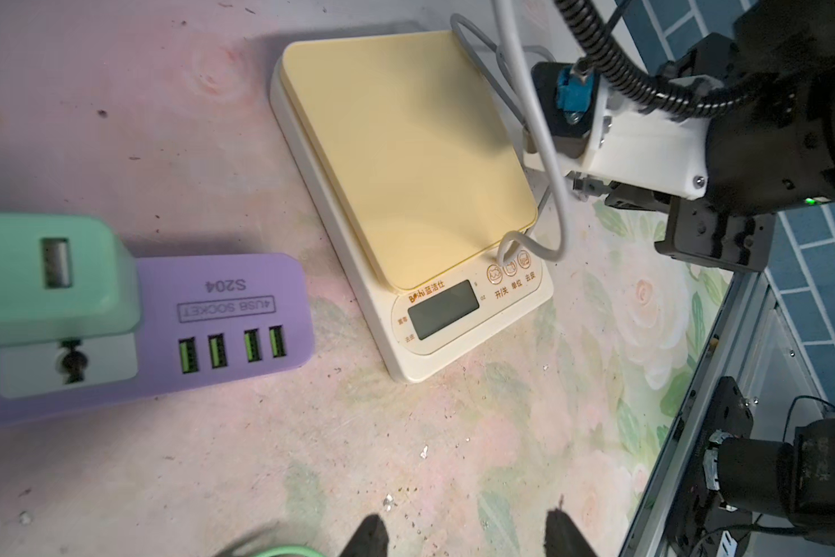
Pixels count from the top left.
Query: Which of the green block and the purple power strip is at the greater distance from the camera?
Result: The purple power strip
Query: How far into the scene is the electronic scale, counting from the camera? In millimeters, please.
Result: 200 millimeters
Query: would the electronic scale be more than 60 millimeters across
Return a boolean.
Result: True
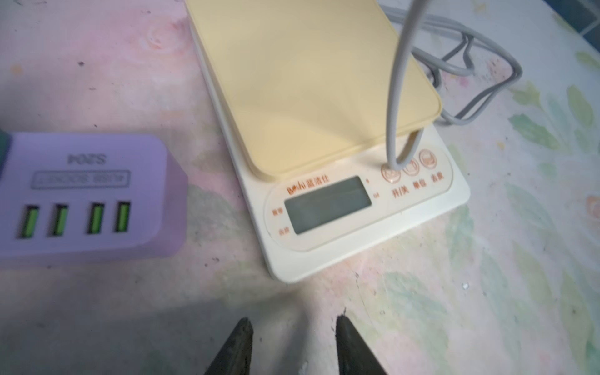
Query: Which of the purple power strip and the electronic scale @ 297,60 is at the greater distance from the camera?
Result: The electronic scale
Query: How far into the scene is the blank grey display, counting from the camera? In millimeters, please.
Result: 110 millimeters
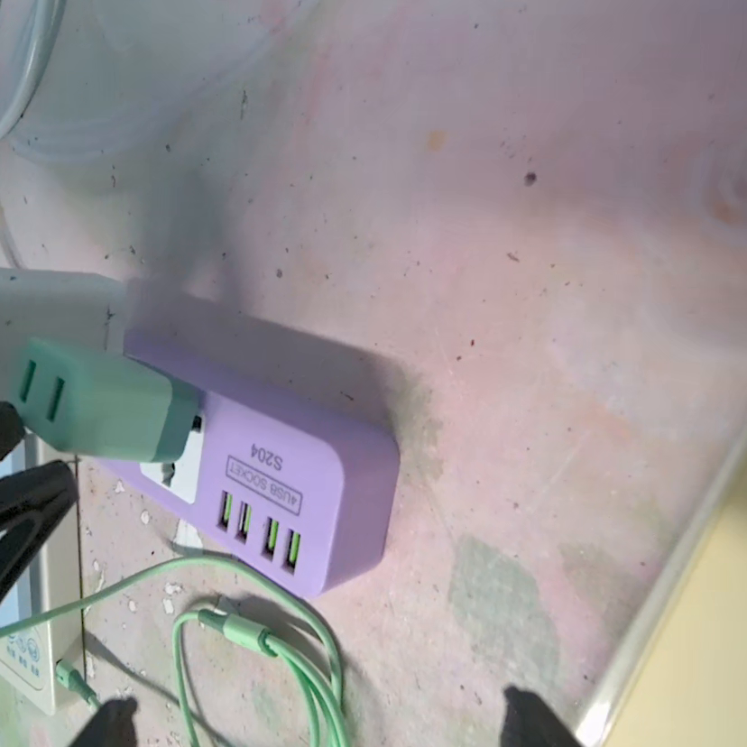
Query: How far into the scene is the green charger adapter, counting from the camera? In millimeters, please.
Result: 190 millimeters
